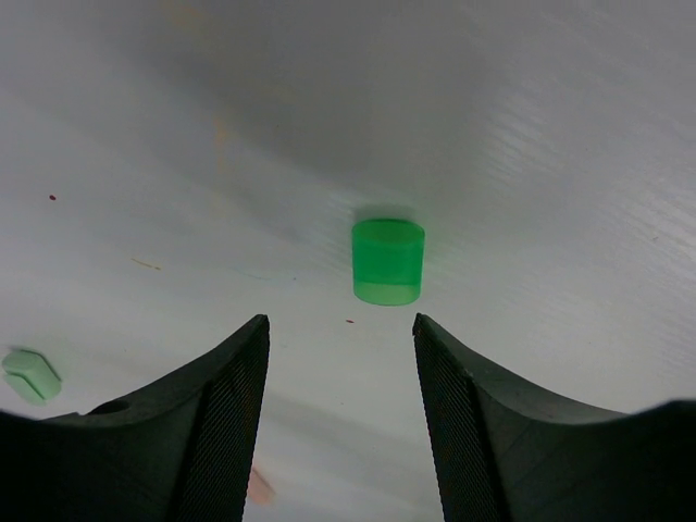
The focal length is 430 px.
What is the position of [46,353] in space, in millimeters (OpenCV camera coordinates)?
(-194, 60, 272)

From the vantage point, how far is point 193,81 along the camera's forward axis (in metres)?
0.129

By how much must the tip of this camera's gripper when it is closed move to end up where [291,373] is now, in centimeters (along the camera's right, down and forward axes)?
(-2.9, 4.3, 9.4)

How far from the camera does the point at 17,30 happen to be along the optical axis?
126 millimetres

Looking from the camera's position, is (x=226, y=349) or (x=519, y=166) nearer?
(x=226, y=349)

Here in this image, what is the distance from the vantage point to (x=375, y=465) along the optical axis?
1.058 ft

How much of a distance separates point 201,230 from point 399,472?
252 mm

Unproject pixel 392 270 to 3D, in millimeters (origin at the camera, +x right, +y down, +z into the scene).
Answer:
(17, 3, 155)

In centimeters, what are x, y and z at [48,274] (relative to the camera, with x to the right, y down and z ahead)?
(-14.9, 0.6, 21.1)

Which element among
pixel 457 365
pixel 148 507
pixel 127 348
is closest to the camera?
pixel 148 507

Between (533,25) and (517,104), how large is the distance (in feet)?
0.067

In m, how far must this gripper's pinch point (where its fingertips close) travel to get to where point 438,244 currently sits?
0.047

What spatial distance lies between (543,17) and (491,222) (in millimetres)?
65

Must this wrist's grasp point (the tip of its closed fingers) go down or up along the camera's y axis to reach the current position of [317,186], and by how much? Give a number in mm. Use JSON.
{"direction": "up", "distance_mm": 47}

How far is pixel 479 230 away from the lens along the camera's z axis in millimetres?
152

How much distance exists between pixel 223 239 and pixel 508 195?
11.1cm

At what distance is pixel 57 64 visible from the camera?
131mm

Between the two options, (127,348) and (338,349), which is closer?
(338,349)

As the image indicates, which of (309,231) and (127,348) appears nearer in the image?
(309,231)

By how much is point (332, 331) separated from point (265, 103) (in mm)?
115

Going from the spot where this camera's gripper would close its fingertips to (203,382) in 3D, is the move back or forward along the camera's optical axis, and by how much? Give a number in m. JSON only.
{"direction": "back", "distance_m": 0.062}

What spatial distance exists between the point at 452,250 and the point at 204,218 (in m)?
0.097

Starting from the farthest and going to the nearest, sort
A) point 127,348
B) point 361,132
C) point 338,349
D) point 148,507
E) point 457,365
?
point 127,348, point 338,349, point 361,132, point 457,365, point 148,507

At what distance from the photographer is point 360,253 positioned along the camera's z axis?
0.155 m

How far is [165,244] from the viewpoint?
0.596ft

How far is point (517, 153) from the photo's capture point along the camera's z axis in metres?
0.130

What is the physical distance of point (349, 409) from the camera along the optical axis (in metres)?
0.263
